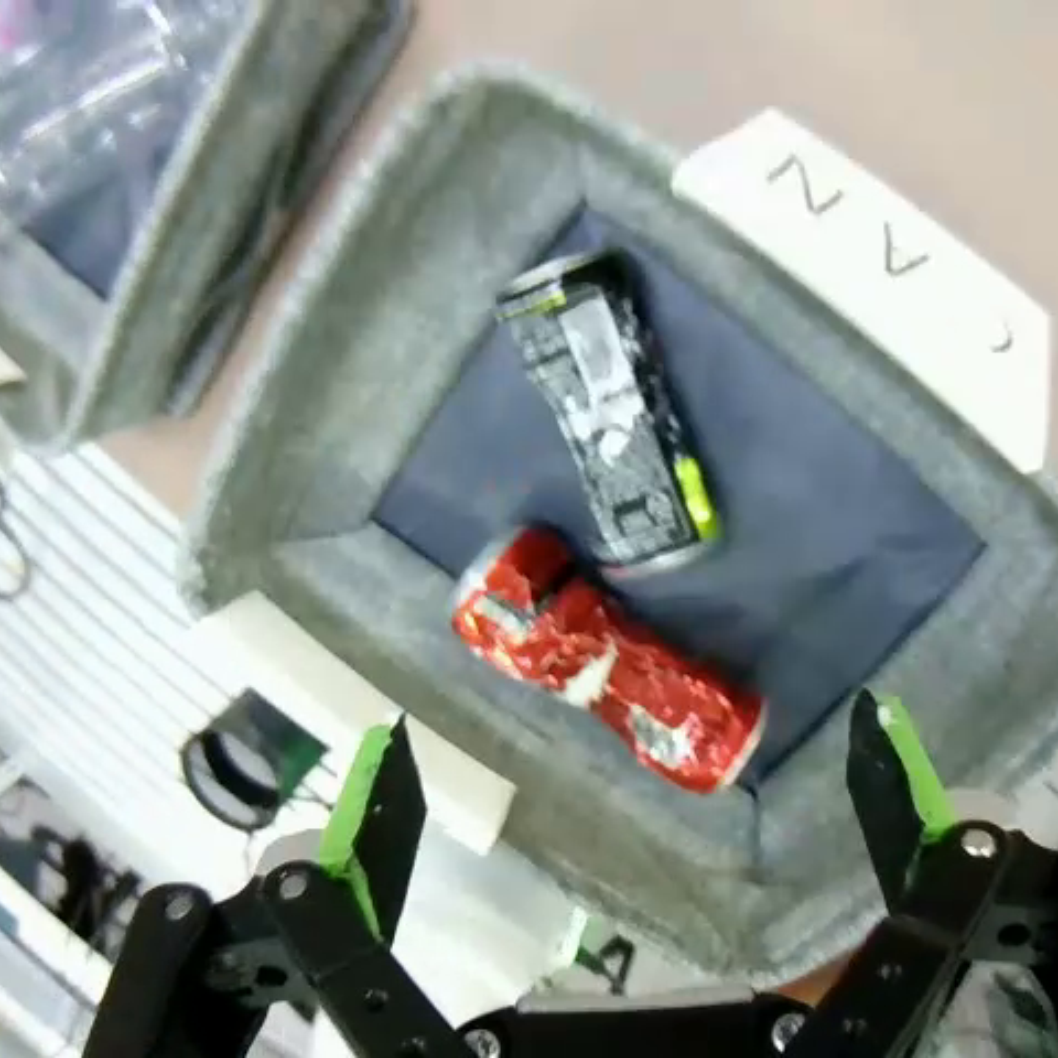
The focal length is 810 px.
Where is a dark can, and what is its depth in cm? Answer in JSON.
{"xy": [605, 417], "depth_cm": 27.7}
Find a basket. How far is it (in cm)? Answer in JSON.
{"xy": [296, 439], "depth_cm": 29.7}
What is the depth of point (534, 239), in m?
0.29
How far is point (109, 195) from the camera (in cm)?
31.1
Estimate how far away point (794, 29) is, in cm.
26.2
